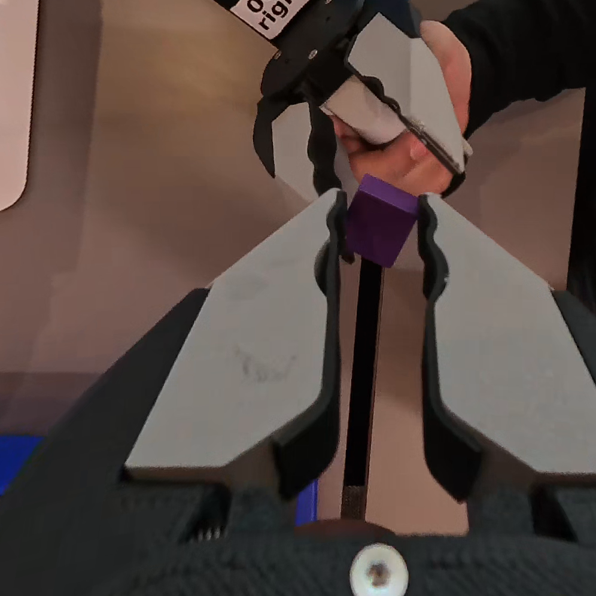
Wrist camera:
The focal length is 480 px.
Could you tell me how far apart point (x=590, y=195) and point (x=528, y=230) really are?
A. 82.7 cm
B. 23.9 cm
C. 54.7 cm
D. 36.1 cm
B
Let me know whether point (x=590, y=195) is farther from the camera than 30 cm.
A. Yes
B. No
A
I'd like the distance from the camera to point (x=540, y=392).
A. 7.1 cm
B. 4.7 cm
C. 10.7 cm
A
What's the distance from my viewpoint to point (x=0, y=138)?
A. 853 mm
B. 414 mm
B
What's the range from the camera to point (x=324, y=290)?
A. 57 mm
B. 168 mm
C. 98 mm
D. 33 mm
C
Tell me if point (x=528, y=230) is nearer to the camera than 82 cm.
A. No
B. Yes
B
